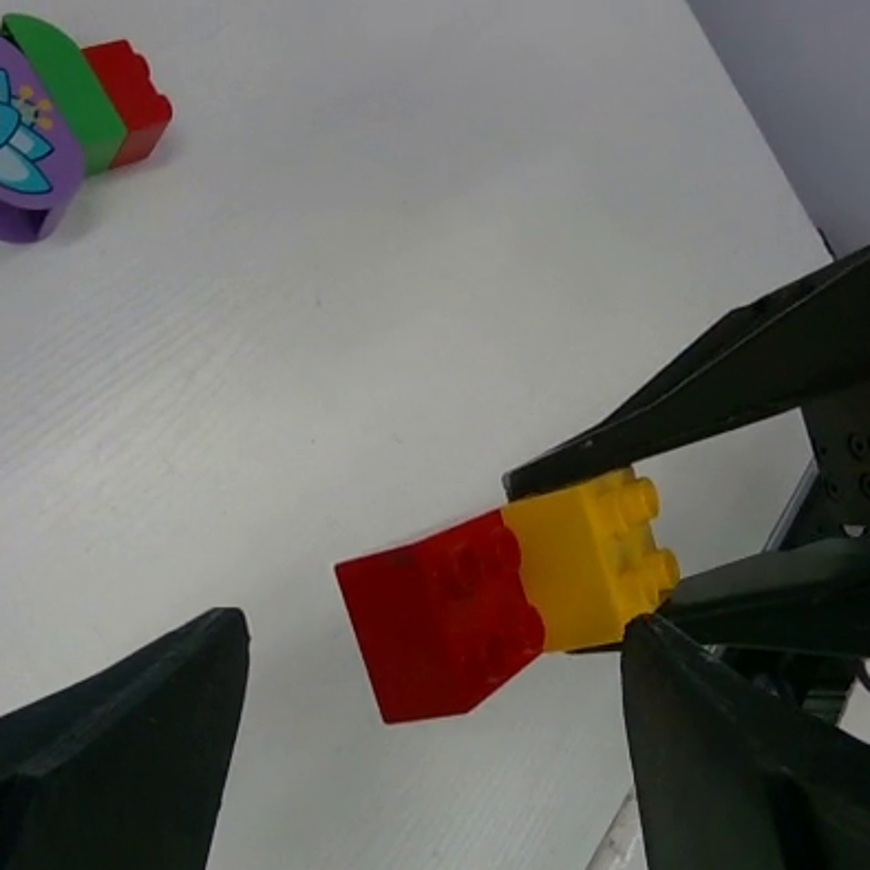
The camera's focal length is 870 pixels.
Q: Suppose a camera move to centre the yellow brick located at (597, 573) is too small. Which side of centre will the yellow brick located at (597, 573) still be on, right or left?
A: right
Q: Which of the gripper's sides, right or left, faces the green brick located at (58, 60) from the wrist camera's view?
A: left
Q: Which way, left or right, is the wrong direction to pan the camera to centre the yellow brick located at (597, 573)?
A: left
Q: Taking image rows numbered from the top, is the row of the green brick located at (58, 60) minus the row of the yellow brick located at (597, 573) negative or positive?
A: negative
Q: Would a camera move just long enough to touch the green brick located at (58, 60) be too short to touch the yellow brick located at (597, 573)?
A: no
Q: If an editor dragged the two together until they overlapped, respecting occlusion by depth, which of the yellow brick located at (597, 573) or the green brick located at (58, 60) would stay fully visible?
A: the yellow brick
